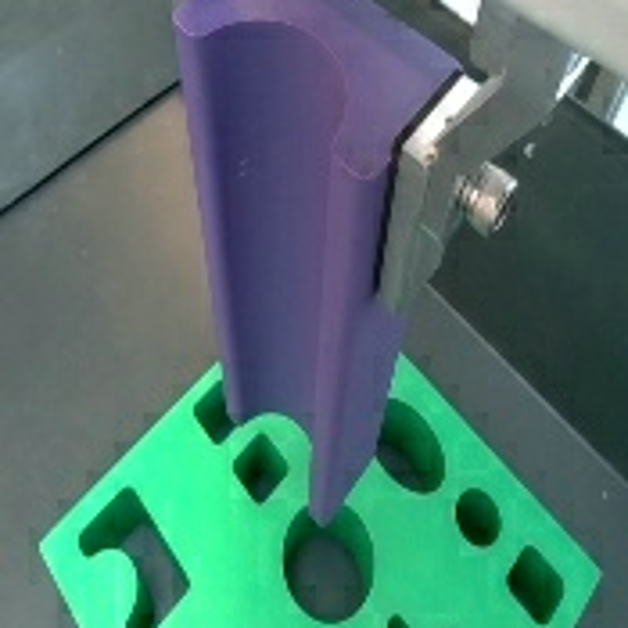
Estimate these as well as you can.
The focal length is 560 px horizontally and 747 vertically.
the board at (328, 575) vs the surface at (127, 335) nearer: board at (328, 575)
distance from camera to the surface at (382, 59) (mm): 118
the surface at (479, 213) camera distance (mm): 115
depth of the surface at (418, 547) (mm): 328
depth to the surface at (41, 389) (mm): 408
